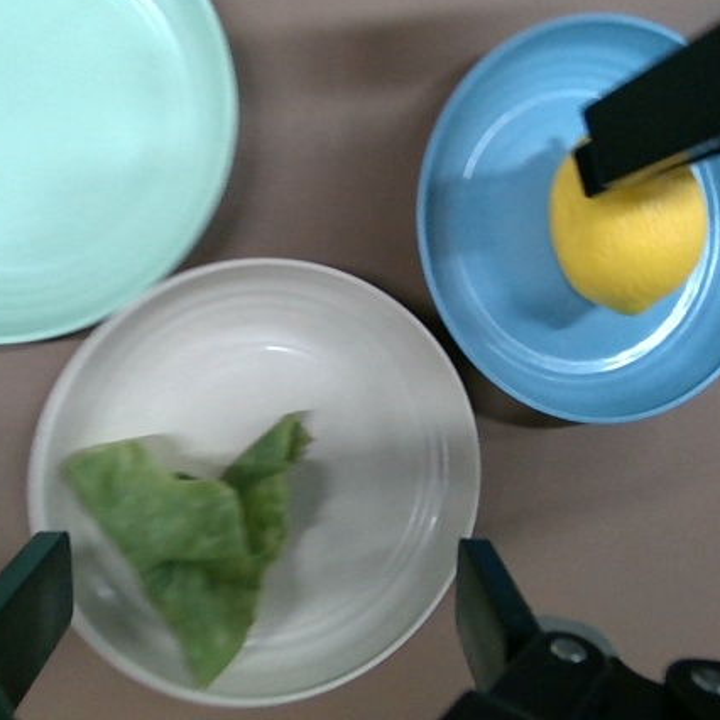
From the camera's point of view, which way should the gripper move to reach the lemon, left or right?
right
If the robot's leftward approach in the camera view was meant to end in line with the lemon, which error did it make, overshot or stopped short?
overshot
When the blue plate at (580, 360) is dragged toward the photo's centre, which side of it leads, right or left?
left
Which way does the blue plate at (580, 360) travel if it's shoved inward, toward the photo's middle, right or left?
left
